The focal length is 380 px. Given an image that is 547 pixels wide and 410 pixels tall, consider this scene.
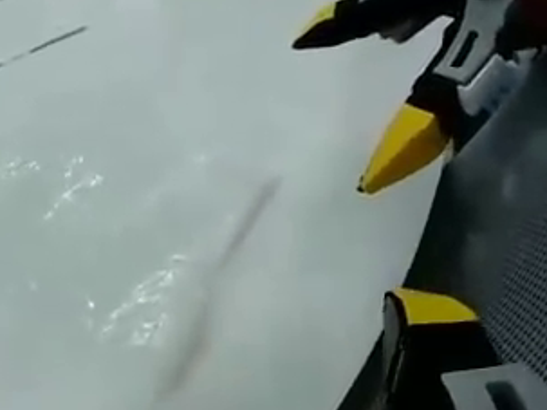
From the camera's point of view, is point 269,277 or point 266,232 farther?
point 266,232

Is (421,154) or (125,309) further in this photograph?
(125,309)

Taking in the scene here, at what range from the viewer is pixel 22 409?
14.9 cm

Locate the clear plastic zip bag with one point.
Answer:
(73, 233)

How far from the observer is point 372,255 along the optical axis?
0.827 feet

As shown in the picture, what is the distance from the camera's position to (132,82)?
1.361ft

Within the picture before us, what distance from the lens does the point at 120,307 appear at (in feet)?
0.680

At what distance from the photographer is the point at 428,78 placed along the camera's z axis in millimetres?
166

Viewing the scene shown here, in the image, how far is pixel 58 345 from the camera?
7.15 inches

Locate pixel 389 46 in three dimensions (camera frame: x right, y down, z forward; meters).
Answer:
(0.191, -0.229, 0.539)

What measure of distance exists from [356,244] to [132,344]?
154 millimetres

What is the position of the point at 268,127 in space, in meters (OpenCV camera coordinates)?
(-0.004, -0.072, 0.357)

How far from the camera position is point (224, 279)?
0.760 feet

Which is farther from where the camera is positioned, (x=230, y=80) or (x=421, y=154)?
(x=230, y=80)

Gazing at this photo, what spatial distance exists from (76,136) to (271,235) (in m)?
0.215

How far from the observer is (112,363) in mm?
181

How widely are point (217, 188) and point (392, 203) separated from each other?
0.450ft

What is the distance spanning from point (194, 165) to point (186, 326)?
5.79 inches
